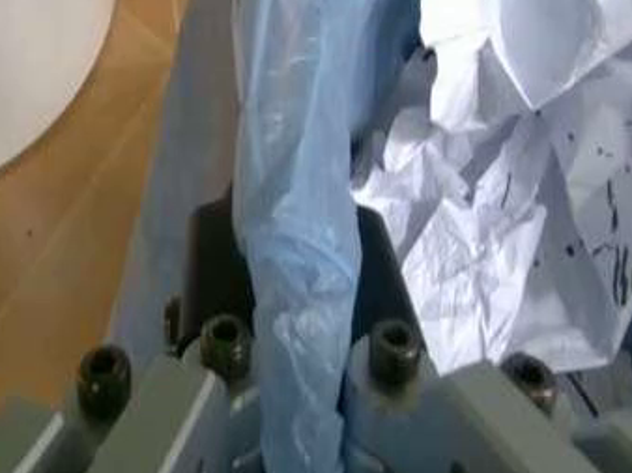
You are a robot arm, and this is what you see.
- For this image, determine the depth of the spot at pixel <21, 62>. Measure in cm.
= 36.5
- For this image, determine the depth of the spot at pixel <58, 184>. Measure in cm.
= 43.9
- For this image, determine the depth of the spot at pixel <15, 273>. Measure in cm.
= 41.3
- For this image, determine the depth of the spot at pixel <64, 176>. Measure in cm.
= 44.1
